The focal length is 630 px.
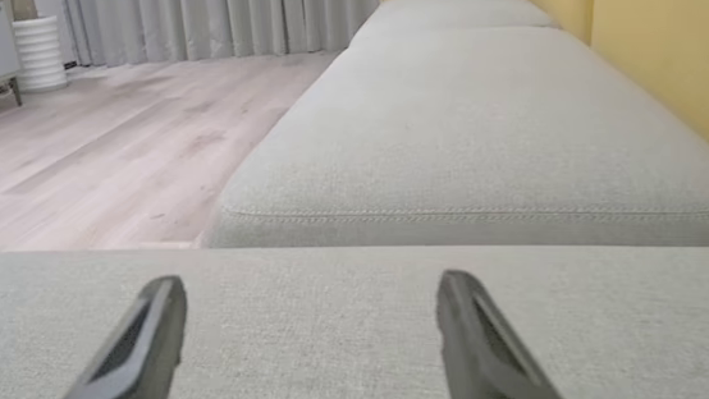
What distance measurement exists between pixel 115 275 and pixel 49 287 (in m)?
0.04

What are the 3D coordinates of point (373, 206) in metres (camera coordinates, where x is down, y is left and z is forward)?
(0.007, -0.017, 0.623)

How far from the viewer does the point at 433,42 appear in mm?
1352

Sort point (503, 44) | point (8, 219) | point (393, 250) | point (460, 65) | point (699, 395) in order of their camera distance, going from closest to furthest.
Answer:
point (699, 395) → point (393, 250) → point (460, 65) → point (503, 44) → point (8, 219)

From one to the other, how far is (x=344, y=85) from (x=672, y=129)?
491 mm

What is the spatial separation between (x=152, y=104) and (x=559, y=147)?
240.1cm

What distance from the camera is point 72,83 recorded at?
3371 mm

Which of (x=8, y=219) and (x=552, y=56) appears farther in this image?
(x=8, y=219)

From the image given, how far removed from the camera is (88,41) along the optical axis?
3886 mm

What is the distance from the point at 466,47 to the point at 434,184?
0.70 m

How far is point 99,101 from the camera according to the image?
9.590 ft

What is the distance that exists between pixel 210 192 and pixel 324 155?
1.03 metres

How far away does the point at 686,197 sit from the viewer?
0.60 meters

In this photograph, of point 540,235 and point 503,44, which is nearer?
point 540,235

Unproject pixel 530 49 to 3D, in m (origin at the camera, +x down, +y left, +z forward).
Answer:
(-0.276, -0.322, 1.214)

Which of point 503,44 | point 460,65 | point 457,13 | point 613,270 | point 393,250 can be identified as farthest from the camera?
point 457,13

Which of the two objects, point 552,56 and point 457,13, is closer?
point 552,56

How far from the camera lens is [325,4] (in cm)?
367.6

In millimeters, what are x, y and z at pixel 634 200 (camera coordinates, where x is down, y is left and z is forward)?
(1, -253, 596)

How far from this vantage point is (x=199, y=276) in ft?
1.36

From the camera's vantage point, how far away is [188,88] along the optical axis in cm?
298.9

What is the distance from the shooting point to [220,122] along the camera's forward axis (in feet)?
7.79

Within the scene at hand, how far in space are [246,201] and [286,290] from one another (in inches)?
11.37
